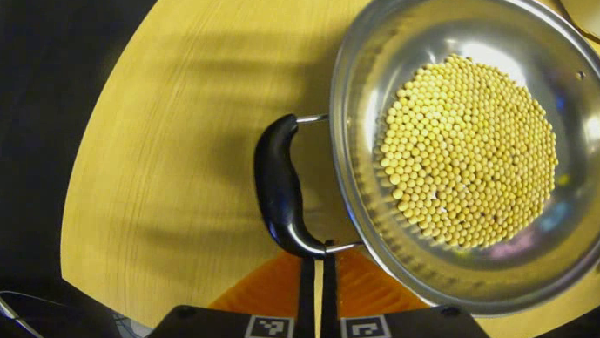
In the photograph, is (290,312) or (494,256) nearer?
(290,312)

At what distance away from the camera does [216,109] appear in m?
0.213

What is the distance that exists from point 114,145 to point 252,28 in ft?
0.586

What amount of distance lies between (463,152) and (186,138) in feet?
0.724

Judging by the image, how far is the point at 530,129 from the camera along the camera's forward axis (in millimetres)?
192

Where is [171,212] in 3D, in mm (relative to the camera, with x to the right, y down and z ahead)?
(-98, 41, 199)

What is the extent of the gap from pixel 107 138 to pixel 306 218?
190mm

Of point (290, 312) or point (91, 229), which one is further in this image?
point (91, 229)

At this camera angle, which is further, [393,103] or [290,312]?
[393,103]

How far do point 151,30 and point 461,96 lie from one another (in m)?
0.315

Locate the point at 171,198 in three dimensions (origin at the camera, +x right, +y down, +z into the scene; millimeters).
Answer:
(-99, 29, 200)

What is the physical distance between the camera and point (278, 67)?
21.9 cm

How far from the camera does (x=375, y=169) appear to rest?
194 millimetres

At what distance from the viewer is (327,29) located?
226mm

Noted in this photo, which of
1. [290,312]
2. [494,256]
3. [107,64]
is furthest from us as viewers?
[107,64]

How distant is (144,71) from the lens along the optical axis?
0.726 feet

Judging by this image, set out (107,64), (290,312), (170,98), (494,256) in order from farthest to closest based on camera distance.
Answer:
(107,64) → (170,98) → (494,256) → (290,312)

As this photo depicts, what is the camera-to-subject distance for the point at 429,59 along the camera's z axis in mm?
203

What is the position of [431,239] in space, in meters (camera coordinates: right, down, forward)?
(0.094, 0.063, 0.184)

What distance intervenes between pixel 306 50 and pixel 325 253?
188 mm

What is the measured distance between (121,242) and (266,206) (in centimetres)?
16.3

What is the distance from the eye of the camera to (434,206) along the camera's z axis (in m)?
0.188

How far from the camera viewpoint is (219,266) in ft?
0.627
